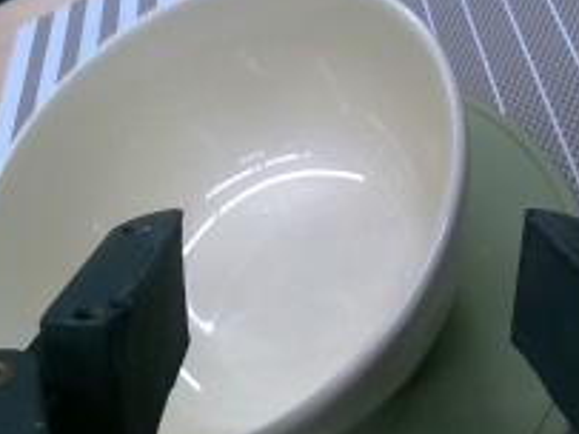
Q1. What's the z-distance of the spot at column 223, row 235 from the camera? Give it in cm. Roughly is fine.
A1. ~19 centimetres

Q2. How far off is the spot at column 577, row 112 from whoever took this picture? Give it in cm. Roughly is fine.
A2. ~18 centimetres

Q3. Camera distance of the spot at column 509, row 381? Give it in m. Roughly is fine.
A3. ~0.15 metres

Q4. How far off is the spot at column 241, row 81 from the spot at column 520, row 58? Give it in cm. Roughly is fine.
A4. ~9 centimetres

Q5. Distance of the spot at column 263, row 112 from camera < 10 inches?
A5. Yep

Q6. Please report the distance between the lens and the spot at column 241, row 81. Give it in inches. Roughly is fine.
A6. ~7 inches

